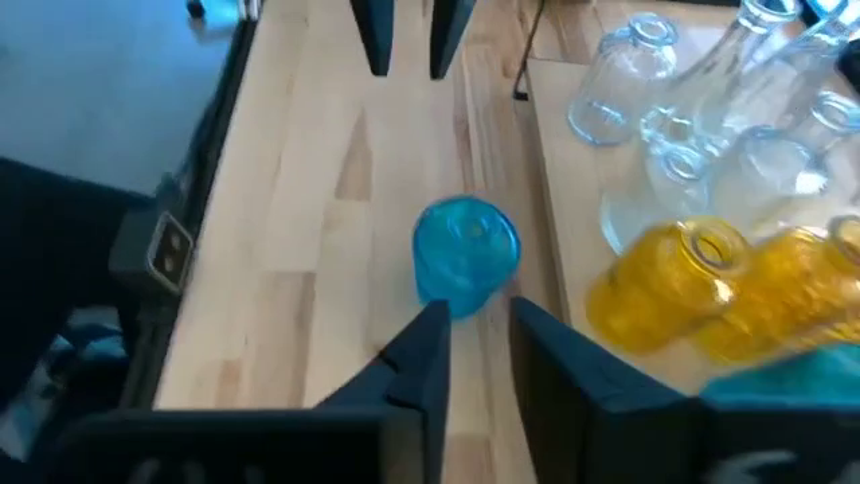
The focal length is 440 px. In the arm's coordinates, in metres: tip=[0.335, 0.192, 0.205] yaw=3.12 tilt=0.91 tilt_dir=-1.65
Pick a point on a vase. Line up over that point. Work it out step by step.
Vase: at (465, 256)
Spot straight below the gripper: (429, 438)
Gap right in the picture ≈ 0.015 m
Gap up in the picture ≈ 0.093 m
Picture right, in the arm's axes = (cos(yaw), sin(yaw)) = (cos(3.12), sin(3.12)) = (-1.000, 0.022)
Picture up, in the arm's axes = (-sin(yaw), cos(yaw)) = (-0.022, -1.000)
Move = gap right * picture right + gap up * picture up = 0.015 * (-1.000, 0.022) + 0.093 * (-0.022, -1.000) = (-0.017, -0.093) m
Target = tip + move = (0.335, 0.192) + (-0.017, -0.093) = (0.318, 0.099) m
Distance to move = sqrt((-0.017)^2 + (-0.093)^2) = 0.095 m
Lined up before the move (within 0.02 m)? 0.095 >= 0.02, so no
